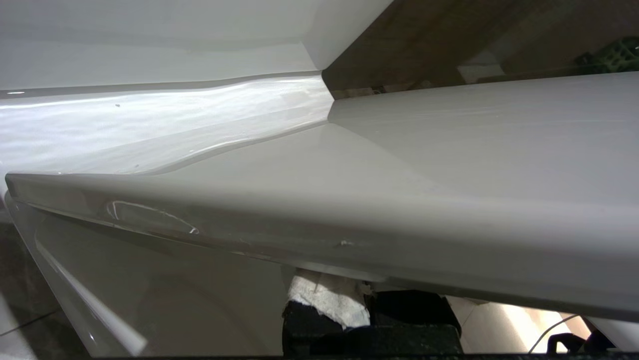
Do you think pixel column 270, row 18 or pixel column 103, row 60 is closer to the camera? Return JSON.
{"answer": "pixel column 103, row 60"}

Between pixel column 270, row 18 and pixel column 302, row 29, how far is it? (Unit: cm) Return JSON.
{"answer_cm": 4.6}

Looking at this photo, what's the depth of pixel column 325, row 18? (Unit: cm) Return JSON.
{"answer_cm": 35.9}

Estimate the camera's range to pixel column 288, row 23. (Unit: cm) Return JSON.
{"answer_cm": 32.0}

Checking: how far is pixel column 295, row 36 from my camera right now? (Unit: cm) Return JSON.
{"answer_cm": 34.2}

Estimate the distance from the camera to pixel column 302, row 29. (Unit: cm) Return JSON.
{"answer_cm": 34.0}

